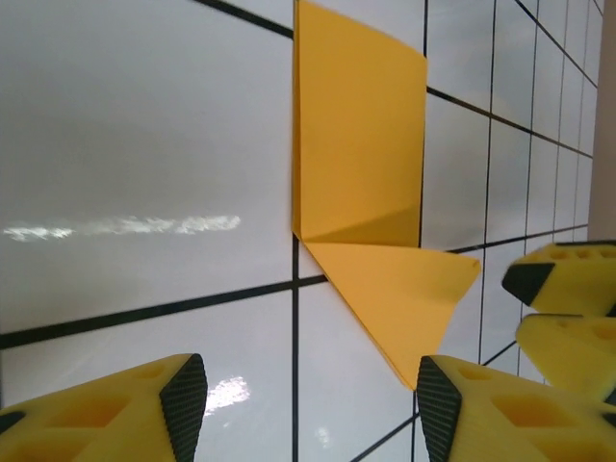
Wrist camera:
- wrist frame vert delta from the tool axis to the part-folded orange-yellow paper at [358, 79]: Up: 0.06 m
- the part-folded orange-yellow paper at [358, 79] forward offset from fingertips along the gripper's axis: 0.12 m
- the part-folded orange-yellow paper at [358, 79] left/right from fingers: Right: 0.02 m
